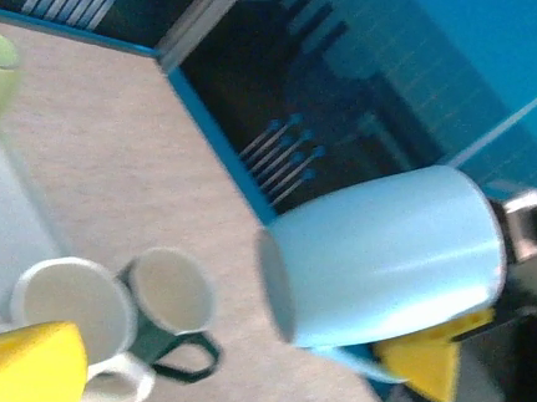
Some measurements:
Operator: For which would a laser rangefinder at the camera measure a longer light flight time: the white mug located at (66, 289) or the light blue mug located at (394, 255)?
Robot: the white mug
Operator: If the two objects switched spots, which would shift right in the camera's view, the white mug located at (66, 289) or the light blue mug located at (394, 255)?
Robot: the white mug
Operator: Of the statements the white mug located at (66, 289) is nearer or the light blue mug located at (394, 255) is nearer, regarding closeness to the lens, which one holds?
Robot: the light blue mug is nearer
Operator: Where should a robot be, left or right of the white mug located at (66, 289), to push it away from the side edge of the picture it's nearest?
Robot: left
